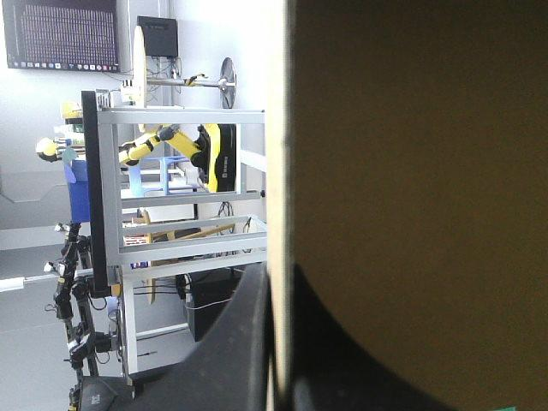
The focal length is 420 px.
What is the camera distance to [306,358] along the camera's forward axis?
0.073 meters

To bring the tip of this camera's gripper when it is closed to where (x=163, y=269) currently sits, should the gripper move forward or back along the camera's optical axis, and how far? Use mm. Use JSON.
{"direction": "forward", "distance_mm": 1653}

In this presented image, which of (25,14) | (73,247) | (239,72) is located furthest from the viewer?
(25,14)

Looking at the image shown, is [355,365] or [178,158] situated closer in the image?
[355,365]

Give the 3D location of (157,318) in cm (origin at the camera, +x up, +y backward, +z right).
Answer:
(-117.9, -373.9, -99.7)

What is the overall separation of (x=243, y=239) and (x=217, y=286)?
107.8 cm

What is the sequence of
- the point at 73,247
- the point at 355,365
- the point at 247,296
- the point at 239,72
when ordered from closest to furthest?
the point at 355,365 < the point at 247,296 < the point at 73,247 < the point at 239,72

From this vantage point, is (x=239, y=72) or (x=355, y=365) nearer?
(x=355, y=365)

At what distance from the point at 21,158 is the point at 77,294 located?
3.794 metres

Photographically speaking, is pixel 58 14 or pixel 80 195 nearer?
pixel 80 195

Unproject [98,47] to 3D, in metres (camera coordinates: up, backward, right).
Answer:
(1.614, -5.012, -2.025)

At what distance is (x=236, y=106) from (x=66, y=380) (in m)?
2.506

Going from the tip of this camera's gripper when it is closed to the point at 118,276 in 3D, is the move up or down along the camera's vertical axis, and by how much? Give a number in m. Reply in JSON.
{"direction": "down", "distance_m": 0.335}

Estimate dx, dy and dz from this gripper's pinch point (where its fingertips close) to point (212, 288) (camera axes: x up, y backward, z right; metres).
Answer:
(-0.722, -2.945, -0.420)

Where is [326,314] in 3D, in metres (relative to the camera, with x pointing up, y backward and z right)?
(-0.027, -0.088, 0.012)

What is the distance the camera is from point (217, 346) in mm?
78

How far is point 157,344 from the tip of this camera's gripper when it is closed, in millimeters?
3698

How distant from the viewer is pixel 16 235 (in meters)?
4.822

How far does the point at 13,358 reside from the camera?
136.30 inches

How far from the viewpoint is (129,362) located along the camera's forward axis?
177.4 centimetres

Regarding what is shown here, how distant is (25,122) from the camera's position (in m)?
4.819

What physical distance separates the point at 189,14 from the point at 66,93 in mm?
1770

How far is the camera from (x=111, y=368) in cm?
256.7

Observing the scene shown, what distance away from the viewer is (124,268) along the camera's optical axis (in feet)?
5.602

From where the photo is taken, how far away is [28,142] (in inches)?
191.45

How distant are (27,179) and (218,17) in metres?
3.027

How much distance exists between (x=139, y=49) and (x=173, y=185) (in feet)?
6.518
